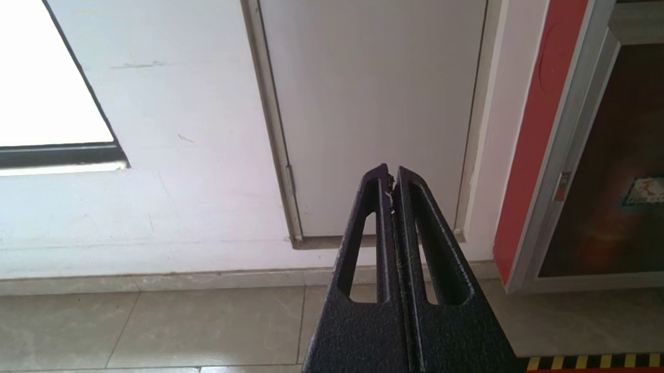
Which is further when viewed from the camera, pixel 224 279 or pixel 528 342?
pixel 224 279

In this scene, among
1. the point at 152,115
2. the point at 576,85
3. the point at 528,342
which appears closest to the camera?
the point at 576,85

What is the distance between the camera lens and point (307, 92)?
3.481ft

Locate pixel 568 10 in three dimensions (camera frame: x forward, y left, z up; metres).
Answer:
(0.781, -0.463, 0.345)

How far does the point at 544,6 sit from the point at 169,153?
999 millimetres

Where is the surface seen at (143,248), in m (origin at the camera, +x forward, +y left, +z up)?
(1.422, 0.635, -0.209)

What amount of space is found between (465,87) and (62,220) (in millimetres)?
1296

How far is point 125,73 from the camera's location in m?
1.024

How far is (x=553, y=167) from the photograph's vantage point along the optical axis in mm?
903

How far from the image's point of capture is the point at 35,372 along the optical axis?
52.94 inches

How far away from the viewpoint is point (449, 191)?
1246 millimetres

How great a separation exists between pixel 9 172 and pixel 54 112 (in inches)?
9.21

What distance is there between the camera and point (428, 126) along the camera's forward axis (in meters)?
1.107

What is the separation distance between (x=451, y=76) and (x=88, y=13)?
0.842 meters

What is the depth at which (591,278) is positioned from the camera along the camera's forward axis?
1149mm

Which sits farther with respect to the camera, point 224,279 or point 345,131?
point 224,279

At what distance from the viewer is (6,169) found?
1.249 m

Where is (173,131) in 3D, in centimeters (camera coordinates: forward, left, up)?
(112.2, 42.0, 14.6)

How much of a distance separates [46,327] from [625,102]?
72.79 inches

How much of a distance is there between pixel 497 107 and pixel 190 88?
2.516ft

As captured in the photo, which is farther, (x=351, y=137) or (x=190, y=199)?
(x=190, y=199)

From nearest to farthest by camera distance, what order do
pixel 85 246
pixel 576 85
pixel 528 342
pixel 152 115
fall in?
pixel 576 85
pixel 152 115
pixel 528 342
pixel 85 246

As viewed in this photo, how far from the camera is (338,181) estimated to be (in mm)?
1238
